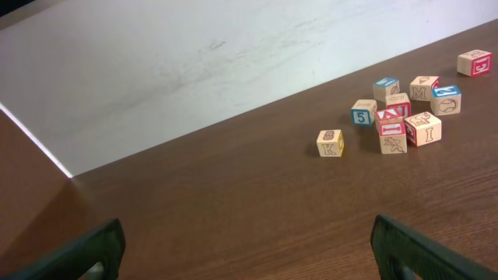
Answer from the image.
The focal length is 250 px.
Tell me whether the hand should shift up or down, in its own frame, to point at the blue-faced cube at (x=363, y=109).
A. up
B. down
B

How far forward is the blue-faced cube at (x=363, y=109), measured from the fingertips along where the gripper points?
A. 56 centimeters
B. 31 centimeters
B

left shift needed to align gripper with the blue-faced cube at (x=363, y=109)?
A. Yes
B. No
B

